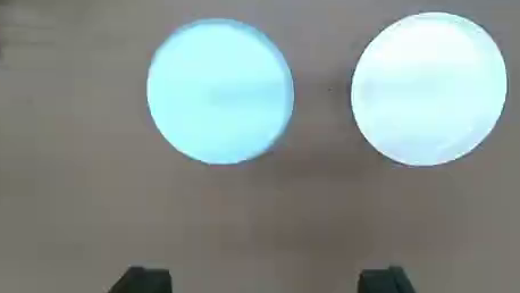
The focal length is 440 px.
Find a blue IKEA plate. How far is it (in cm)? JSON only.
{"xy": [221, 90], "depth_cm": 51.4}
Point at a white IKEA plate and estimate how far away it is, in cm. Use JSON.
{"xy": [429, 90], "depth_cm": 52.2}
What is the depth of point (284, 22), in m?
0.520
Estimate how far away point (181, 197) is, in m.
0.586
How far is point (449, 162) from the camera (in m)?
0.569
